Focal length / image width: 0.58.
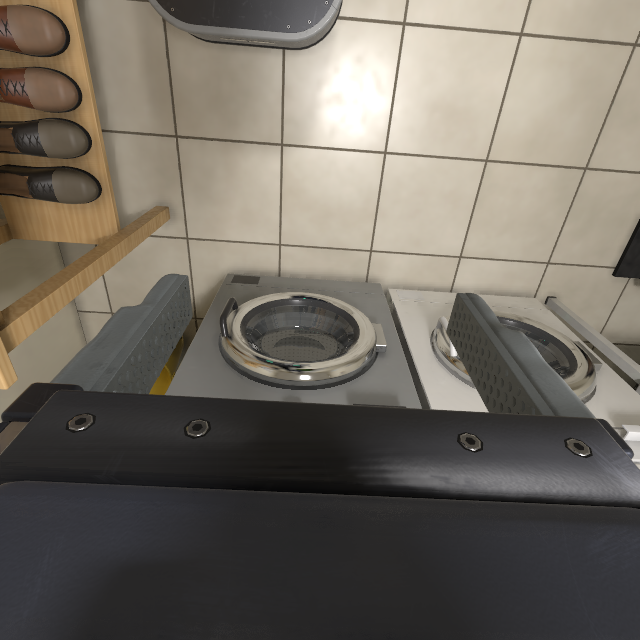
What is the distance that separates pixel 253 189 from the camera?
4.390 ft

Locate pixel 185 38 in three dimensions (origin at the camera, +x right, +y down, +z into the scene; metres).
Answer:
(-0.394, -0.824, 1.122)

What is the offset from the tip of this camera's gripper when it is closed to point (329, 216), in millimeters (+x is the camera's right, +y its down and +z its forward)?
(33, -368, 1223)

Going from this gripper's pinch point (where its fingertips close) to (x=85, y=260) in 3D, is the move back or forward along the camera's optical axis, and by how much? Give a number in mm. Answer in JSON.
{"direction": "forward", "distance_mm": 753}

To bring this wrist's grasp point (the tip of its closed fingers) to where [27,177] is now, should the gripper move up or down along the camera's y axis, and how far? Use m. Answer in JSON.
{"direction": "up", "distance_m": 0.351}

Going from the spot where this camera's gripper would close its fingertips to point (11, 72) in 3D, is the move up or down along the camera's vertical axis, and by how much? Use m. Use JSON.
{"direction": "up", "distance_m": 0.548}

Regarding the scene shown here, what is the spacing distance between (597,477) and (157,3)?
1.19 m

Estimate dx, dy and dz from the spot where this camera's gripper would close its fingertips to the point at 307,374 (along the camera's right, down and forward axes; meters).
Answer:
(-0.031, 0.138, 0.756)

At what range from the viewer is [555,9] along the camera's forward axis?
3.572 feet

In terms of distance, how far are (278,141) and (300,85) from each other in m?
0.17

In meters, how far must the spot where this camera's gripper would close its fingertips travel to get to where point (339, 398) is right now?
0.77

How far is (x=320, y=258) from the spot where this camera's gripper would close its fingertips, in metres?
1.32

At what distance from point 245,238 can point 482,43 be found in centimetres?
96.1

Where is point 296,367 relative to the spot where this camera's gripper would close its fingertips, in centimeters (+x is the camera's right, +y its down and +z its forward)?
(-5.8, 12.1, 76.2)

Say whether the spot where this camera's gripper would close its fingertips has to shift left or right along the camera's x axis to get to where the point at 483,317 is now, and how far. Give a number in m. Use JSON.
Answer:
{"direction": "right", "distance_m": 0.060}

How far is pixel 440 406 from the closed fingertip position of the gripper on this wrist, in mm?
858

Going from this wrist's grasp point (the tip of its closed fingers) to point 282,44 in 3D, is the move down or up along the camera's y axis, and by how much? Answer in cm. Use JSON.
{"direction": "up", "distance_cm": 71.5}

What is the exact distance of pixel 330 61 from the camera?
45.28 inches

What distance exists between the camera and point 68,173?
98.8 centimetres

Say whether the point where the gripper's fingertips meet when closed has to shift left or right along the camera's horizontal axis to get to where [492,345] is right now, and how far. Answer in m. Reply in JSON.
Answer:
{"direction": "right", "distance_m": 0.056}
